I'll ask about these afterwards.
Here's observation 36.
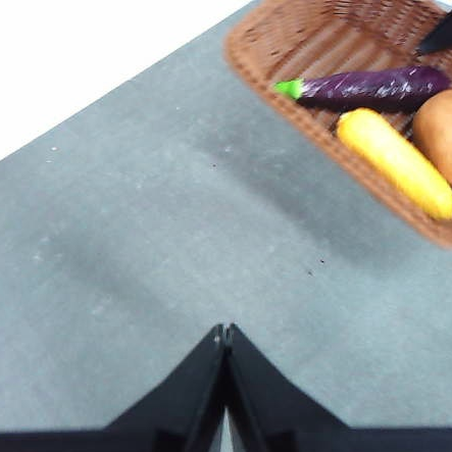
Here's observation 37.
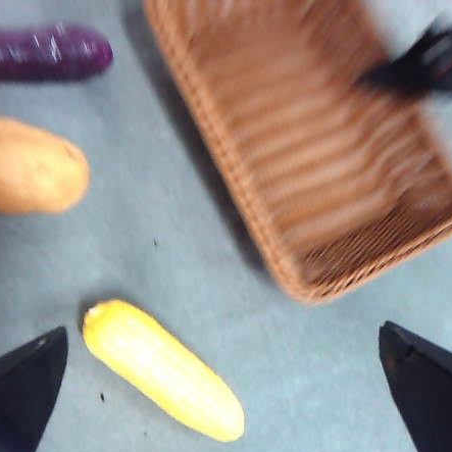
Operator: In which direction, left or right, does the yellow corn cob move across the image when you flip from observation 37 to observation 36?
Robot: right
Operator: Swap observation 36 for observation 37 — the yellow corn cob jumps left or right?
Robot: left
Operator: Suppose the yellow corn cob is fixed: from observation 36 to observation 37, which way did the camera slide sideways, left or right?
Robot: right
